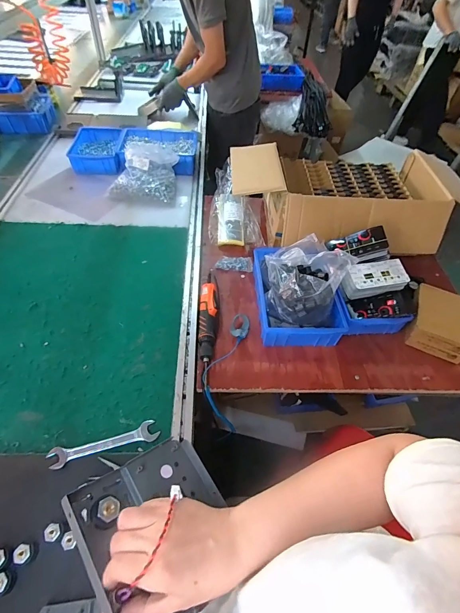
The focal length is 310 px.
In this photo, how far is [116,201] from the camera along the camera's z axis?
107.0cm

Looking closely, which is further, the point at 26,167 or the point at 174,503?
the point at 26,167

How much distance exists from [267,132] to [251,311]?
171.9cm

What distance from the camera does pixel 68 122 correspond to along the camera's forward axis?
1.370 meters

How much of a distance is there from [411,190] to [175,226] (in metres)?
0.815

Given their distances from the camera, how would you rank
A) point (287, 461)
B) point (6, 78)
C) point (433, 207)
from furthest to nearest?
point (6, 78)
point (287, 461)
point (433, 207)

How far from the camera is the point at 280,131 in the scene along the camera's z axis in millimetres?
2043

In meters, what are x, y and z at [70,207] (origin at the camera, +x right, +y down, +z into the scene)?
(-0.531, -0.329, 1.046)

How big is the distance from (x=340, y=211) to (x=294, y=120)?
1.433 meters

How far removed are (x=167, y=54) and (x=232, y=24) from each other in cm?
108.6

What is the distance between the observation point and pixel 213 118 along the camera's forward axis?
4.935ft

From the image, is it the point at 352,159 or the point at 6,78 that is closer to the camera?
the point at 6,78

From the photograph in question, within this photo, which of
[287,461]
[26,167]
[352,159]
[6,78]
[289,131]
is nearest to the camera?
[287,461]

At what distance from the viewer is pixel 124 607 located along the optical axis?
0.903 feet

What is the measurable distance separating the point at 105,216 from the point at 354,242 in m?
0.774

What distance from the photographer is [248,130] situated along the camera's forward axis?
1436 mm

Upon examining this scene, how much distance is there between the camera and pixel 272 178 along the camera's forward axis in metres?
0.891

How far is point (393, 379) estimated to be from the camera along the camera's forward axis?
2.467 ft

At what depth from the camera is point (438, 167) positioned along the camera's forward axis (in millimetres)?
1028

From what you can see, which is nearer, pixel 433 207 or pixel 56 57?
pixel 433 207

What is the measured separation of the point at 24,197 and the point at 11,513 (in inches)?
37.66

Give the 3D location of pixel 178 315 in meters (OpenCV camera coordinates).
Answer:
(-0.130, 0.023, 0.792)

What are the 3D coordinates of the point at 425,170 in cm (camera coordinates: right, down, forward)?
(62.4, -43.4, 100.3)
